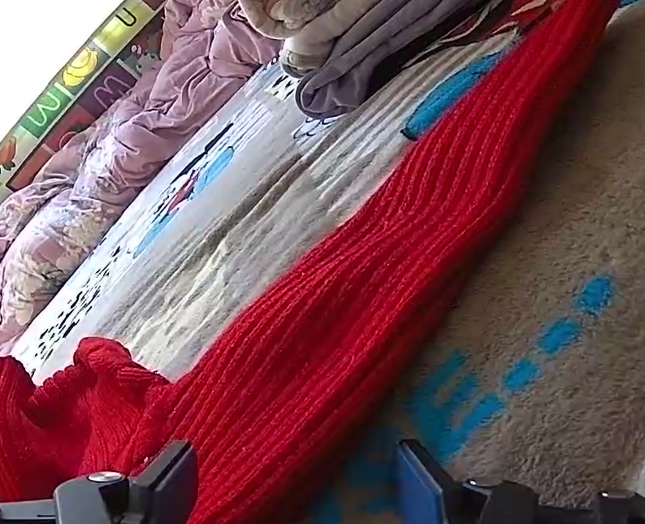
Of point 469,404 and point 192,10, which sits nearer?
point 469,404

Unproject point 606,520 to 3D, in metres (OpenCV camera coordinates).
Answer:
(0.041, 0.036, 0.074)

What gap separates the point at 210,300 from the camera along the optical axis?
1.209 feet

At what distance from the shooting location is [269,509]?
14.0 cm

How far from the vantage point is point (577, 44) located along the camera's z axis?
0.579ft

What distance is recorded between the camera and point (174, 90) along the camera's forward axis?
147.0 cm

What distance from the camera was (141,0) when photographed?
1616mm

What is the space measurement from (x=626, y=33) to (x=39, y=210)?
5.416ft

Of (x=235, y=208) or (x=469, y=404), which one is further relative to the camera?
(x=235, y=208)

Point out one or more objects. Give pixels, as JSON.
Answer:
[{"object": "red knit garment", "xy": [344, 348]}]

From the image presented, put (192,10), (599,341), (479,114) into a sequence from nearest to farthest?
(599,341) → (479,114) → (192,10)

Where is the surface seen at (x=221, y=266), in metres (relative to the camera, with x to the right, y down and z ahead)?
(-0.069, 0.002, 0.408)

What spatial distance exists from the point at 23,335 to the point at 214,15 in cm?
96.2

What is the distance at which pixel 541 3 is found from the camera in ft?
1.04

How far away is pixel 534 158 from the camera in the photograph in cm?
17.1

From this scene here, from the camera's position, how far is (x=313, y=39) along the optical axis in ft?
1.42

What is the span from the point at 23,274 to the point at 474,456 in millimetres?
1551

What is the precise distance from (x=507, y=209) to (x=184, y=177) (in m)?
0.81
